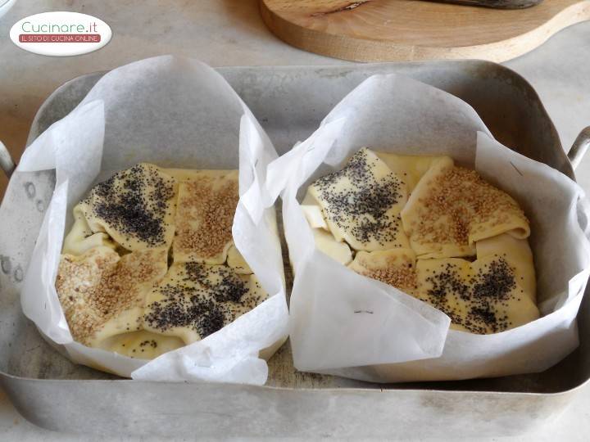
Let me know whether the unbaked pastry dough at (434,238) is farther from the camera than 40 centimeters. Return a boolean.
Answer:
True
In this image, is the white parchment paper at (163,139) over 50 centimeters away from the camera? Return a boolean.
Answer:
True
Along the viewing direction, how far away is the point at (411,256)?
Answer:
62.1 centimeters.
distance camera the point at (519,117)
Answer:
66.7 centimeters.
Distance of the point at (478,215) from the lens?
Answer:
63.4 centimeters.
